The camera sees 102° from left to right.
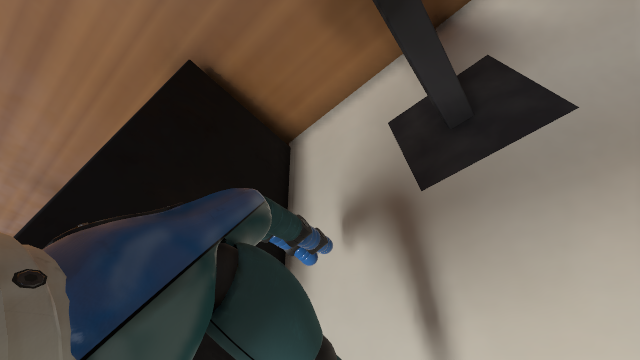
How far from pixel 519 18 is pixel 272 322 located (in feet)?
1.245

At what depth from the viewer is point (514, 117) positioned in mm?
221

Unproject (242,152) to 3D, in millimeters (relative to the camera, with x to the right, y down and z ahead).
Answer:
(-107, -38, 361)

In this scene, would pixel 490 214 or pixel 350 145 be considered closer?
pixel 490 214

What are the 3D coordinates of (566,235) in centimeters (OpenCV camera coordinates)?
(14.7, 3.3, 15.5)

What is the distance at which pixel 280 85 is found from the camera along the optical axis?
0.433m

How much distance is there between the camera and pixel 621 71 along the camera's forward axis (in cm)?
18.6

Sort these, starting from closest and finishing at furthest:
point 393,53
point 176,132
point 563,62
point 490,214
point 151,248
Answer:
1. point 151,248
2. point 490,214
3. point 563,62
4. point 176,132
5. point 393,53

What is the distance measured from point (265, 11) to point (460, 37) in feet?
0.863

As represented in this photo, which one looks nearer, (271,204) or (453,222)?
(271,204)

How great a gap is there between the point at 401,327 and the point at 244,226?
0.151 metres

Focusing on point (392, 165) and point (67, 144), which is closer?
point (392, 165)

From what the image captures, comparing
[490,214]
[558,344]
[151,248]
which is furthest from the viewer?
[490,214]

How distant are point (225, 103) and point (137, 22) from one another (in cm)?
15.6

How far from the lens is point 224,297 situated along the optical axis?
7.4 centimetres

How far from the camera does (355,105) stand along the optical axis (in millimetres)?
417

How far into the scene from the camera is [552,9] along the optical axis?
0.261 m

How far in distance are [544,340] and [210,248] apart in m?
0.175

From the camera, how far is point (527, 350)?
5.48 inches

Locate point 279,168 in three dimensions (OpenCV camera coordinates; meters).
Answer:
(-0.065, -0.018, 0.418)

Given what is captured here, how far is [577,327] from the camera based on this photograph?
0.434 feet

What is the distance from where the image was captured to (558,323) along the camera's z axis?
137 mm

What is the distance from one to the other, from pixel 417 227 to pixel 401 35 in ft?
0.506
